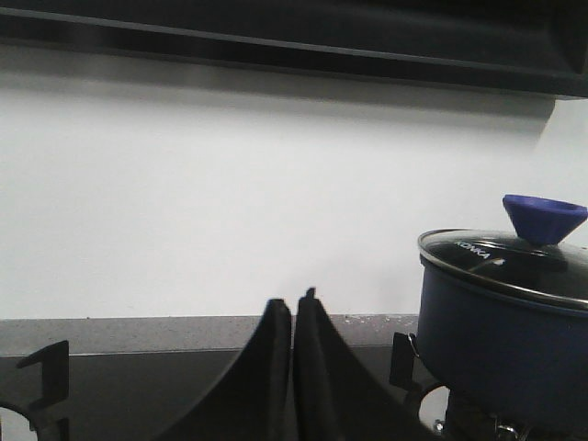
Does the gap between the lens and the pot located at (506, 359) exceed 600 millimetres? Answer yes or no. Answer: no
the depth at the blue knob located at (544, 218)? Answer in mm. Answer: Looks like 313 millimetres.
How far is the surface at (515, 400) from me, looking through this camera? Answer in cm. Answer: About 28.2 centimetres from the camera.
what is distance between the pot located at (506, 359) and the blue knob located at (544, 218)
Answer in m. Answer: approx 0.100 metres
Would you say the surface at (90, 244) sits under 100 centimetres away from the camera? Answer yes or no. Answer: yes
